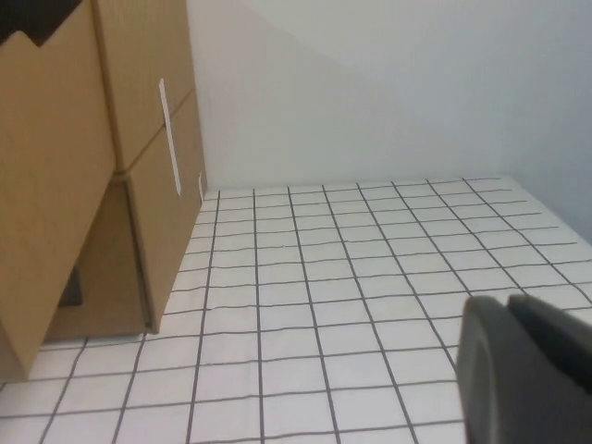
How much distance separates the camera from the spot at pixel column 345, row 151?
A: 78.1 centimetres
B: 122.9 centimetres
A: 78.1 centimetres

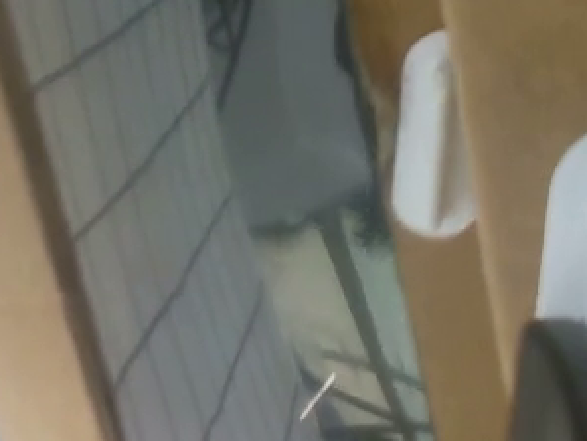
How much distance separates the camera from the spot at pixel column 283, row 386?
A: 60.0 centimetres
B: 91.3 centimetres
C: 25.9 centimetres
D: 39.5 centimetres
C: 25.9 centimetres

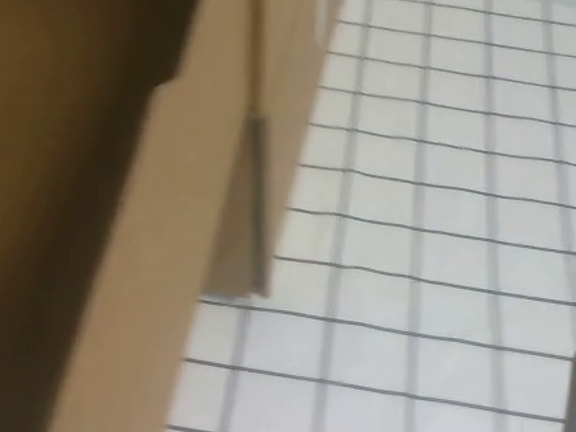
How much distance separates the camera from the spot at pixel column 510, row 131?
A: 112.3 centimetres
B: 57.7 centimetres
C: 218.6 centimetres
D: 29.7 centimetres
B: 57.7 centimetres

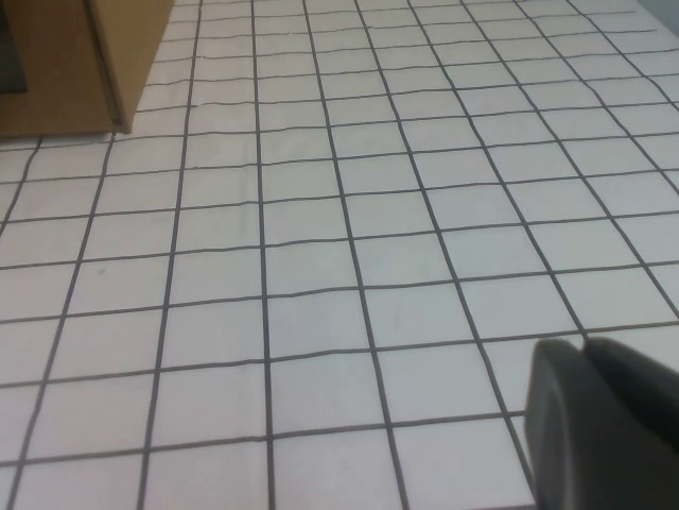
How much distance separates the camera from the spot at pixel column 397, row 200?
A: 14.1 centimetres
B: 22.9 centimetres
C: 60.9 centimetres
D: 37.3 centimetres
D: 37.3 centimetres

